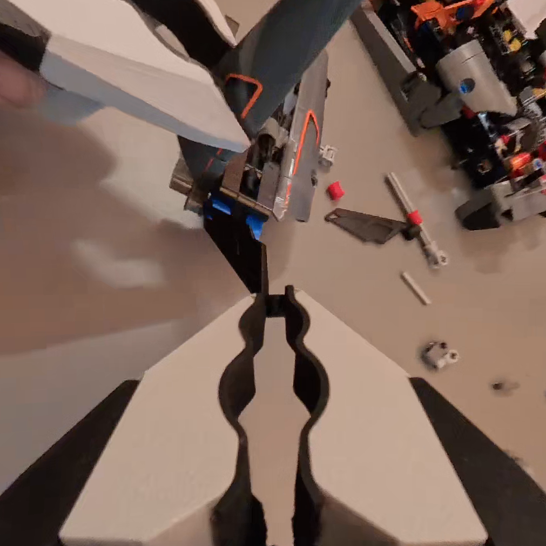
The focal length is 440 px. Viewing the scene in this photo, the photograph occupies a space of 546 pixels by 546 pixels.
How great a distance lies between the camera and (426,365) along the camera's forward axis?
0.802ft

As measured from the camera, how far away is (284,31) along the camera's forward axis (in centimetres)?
12.3

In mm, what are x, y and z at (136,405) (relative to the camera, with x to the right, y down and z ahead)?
(-27, 27, 84)

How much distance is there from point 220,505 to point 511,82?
0.31m

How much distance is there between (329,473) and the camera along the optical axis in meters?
0.07

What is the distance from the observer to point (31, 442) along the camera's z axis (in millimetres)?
167

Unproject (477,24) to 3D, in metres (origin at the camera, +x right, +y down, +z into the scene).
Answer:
(0.125, -0.147, 0.290)

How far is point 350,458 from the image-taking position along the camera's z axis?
0.07 meters

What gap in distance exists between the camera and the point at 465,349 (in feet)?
0.84

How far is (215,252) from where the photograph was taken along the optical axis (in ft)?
0.72

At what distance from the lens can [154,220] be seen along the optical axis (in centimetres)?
21.4

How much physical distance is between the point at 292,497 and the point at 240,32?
249 millimetres

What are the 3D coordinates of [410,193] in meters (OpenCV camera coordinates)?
(0.084, -0.045, 0.275)

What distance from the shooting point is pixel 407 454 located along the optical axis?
0.07 m
